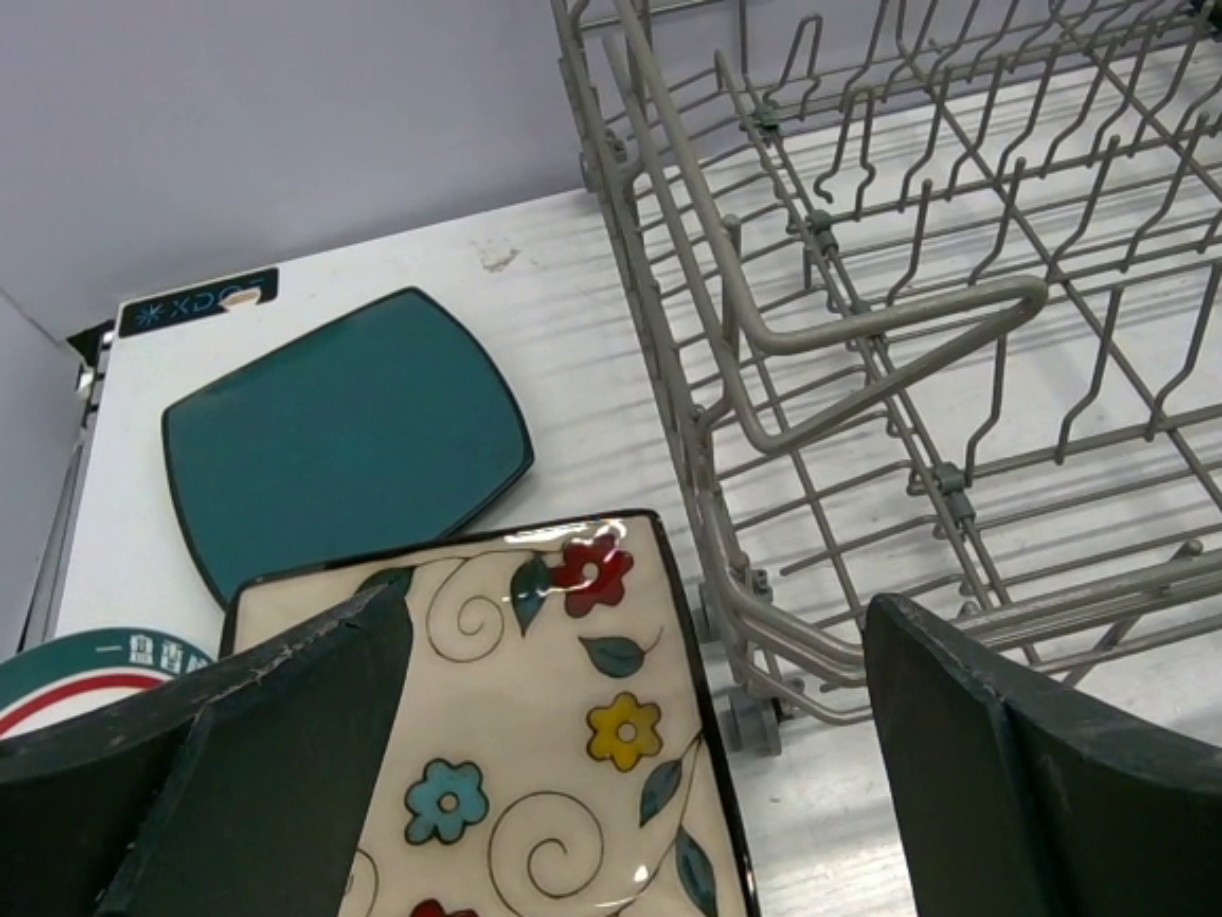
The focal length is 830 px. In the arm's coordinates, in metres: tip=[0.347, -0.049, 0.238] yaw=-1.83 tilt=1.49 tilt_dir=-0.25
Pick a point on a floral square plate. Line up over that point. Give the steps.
Floral square plate: at (511, 786)
Going straight down, the gripper lands at: (704, 864)
Error right in the picture ~ -0.080 m
Error up in the picture ~ 0.032 m
Picture right, in the arm's axes = (cos(yaw), sin(yaw)) = (cos(-1.83), sin(-1.83)) = (-0.256, -0.967)
Picture up, in the arm's axes = (-sin(yaw), cos(yaw)) = (0.967, -0.256)
Move = error right * picture right + error up * picture up = -0.080 * (-0.256, -0.967) + 0.032 * (0.967, -0.256) = (0.051, 0.069) m
Goal = tip + move = (0.347, -0.049) + (0.051, 0.069) = (0.398, 0.020) m
Length of the move = sqrt(0.051**2 + 0.069**2) = 0.086 m
Lined up to begin with (within 0.02 m)? 0.086 >= 0.02, so no
